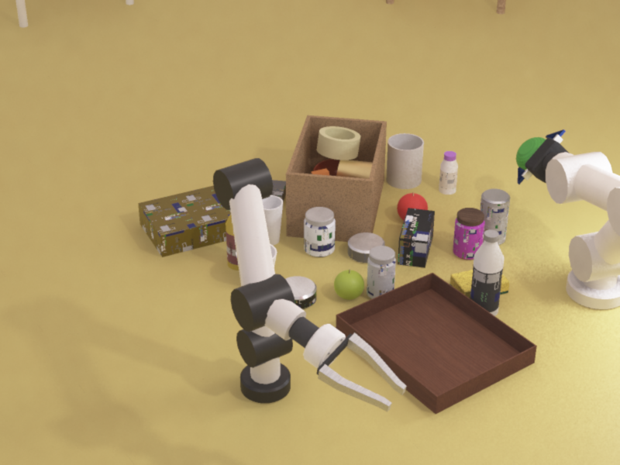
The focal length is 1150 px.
Depth to the box at (x=416, y=238), please. (in metres) Tell me briefly.
Around 2.6 metres.
Which has the larger depth value, the can at (x=363, y=246) or the spot at pixel (x=531, y=449)? Answer in a sentence.
The can at (x=363, y=246) is deeper.
what is distance of the jar at (x=319, y=232) to the camera
(in metres) Answer in a sentence.
Its depth is about 2.6 metres.
Work out how far the mug at (x=404, y=160) is from the camera's viewpoint. (in metres) Tell me briefly.
Estimated at 2.9 metres.
Farther one, the spot at pixel (x=8, y=257) or the spot at pixel (x=573, y=148)? Tell me briefly.
the spot at pixel (x=573, y=148)
